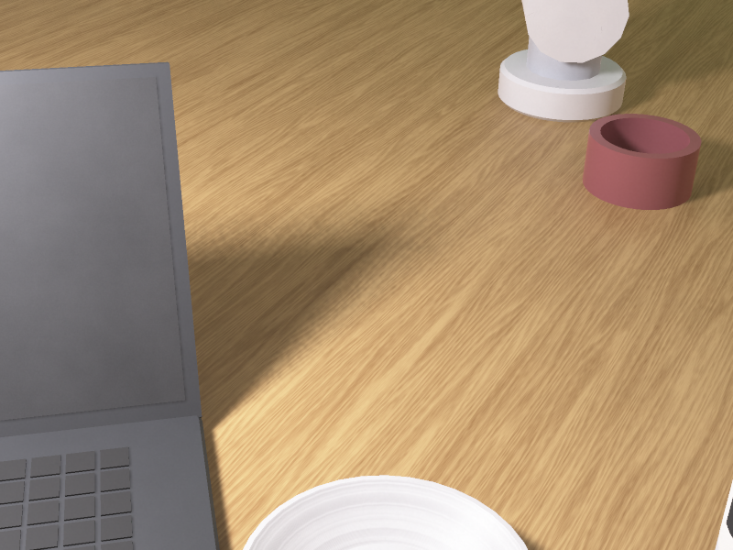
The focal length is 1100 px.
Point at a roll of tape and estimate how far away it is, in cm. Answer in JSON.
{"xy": [640, 170], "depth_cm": 91.5}
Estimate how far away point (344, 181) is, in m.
0.966
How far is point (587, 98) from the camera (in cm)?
107.5
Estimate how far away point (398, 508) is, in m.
0.595
